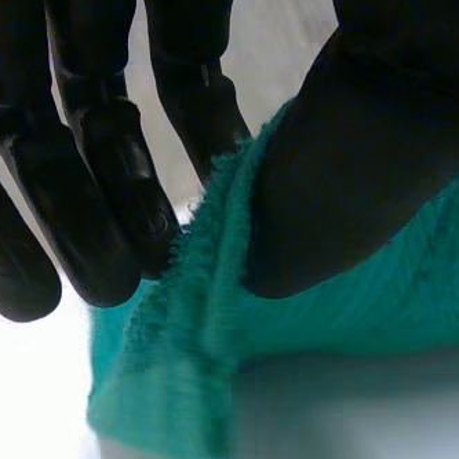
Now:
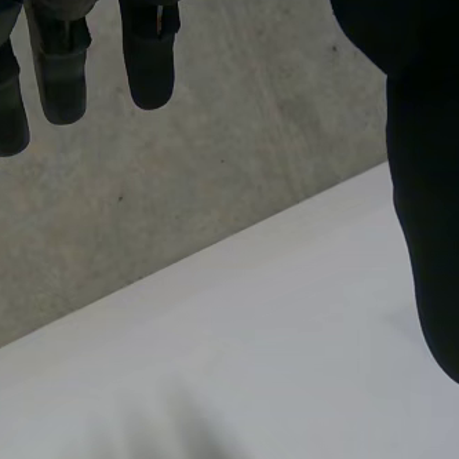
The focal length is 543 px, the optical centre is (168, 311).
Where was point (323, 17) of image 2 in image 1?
out of view
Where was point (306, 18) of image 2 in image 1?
out of view
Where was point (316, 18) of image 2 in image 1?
out of view
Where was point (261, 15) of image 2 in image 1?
out of view
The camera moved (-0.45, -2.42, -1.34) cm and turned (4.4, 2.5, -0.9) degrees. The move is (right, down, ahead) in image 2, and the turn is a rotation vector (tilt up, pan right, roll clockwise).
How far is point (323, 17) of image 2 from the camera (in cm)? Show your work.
Same point in image 1: out of view, so can't triangulate
Estimated depth ≈ 63.3 cm
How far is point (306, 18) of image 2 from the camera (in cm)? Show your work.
Same point in image 1: out of view, so can't triangulate
Estimated depth ≈ 62.9 cm
